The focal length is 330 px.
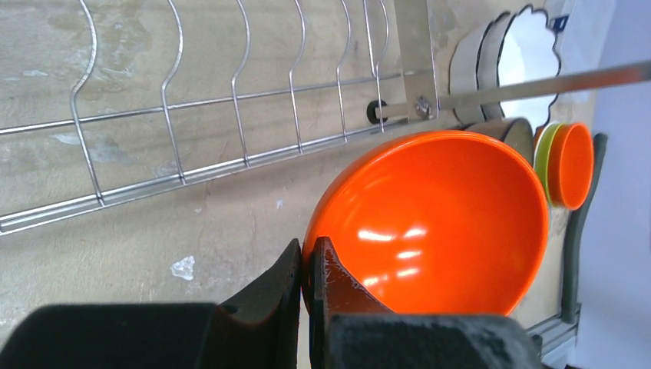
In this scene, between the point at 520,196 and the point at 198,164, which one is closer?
the point at 520,196

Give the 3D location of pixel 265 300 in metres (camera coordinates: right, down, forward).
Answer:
(-0.016, 0.027, 0.079)

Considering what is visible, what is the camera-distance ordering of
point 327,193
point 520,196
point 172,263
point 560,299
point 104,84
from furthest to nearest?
point 560,299 > point 172,263 > point 104,84 > point 520,196 > point 327,193

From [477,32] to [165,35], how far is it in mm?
308

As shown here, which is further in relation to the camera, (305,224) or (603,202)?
(603,202)

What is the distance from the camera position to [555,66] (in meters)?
0.392

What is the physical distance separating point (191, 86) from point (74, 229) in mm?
113

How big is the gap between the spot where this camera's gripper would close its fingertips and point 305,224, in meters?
0.140

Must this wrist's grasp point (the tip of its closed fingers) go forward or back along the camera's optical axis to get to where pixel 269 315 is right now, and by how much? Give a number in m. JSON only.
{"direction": "back", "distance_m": 0.082}

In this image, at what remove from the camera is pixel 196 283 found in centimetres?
23.7

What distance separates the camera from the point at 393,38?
32.4 cm

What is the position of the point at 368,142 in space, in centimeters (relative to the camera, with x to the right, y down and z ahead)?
(3.7, -4.4, 31.9)

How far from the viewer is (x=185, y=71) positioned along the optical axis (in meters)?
0.219

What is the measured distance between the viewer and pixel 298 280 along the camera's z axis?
0.307ft

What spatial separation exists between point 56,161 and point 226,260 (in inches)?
4.79

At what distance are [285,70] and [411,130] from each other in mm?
155

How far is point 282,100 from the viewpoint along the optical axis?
26.2cm

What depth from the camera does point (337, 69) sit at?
0.287 m

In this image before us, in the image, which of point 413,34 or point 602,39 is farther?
point 602,39

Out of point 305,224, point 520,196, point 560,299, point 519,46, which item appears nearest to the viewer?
point 520,196

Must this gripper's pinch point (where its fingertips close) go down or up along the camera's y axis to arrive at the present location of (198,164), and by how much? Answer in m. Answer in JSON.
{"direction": "up", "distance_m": 0.041}

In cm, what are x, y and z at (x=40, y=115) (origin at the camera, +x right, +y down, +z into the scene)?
(-15.9, -3.9, 17.9)

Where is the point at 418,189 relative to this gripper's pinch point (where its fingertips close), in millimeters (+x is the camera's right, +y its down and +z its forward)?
(51, -24, 15)

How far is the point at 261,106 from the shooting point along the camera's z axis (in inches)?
9.91

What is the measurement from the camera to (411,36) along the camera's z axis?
0.811 ft

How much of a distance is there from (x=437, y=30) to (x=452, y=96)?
0.162 metres

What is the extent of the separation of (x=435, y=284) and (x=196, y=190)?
0.167m
